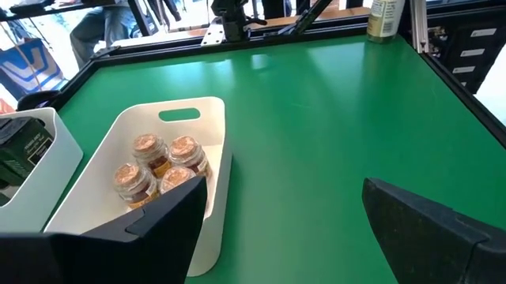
If this image were spun half a turn, would the gripper appear left of the jar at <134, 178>?
=> Yes.
If a pan meant to centre the jar went the wrong way, which edge of the view would the jar drift toward, left or right?
=> Left.
To hold on to the white tray at <93, 205> for as long as possible while panning, which way should the camera go, right or left?
=> Left.
